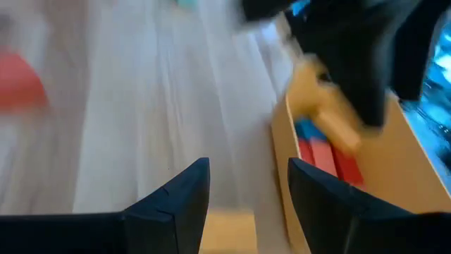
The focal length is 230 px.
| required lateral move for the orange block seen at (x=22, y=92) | left |
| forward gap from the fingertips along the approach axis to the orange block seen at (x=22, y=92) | 79 mm |
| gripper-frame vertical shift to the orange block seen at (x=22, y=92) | up 19 mm |
